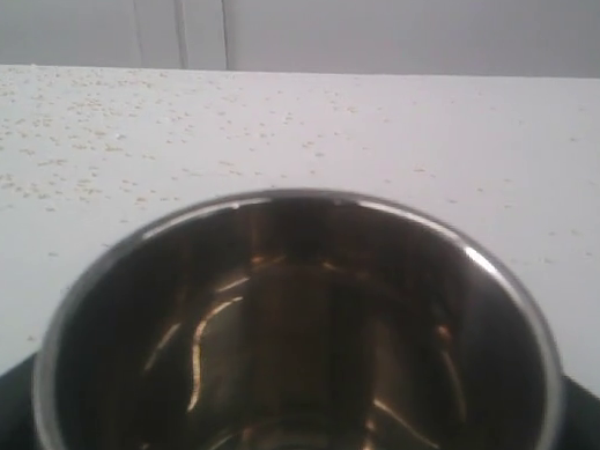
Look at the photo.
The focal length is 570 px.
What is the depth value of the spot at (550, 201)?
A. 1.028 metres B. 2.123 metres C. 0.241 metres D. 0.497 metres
C.

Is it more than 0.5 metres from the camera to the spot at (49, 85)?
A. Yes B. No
B.

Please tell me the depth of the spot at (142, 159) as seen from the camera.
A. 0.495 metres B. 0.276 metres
B.

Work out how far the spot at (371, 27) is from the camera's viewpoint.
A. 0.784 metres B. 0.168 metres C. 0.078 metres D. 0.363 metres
A.

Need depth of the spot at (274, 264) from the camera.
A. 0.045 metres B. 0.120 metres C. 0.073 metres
B.

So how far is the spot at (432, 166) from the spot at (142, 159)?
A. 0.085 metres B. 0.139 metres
B.

